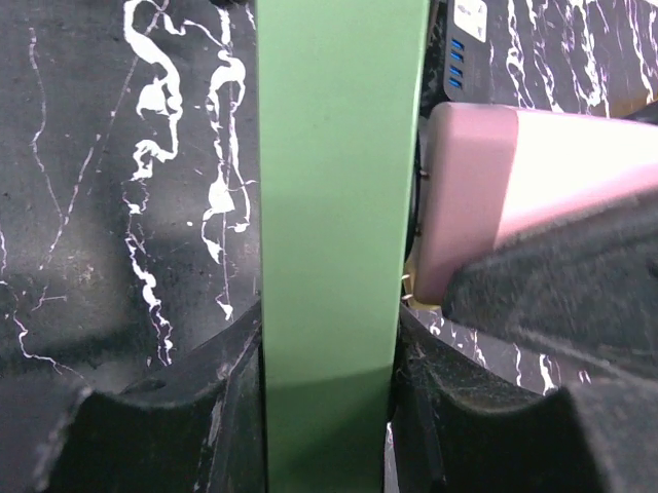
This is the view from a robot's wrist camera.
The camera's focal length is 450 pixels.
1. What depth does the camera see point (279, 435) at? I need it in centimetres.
10.2
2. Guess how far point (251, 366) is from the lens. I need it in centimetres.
9.3
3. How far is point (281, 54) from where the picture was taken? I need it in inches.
3.1
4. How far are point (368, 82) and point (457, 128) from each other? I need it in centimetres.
2.2
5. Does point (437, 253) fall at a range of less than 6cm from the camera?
no
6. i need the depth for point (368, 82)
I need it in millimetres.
80
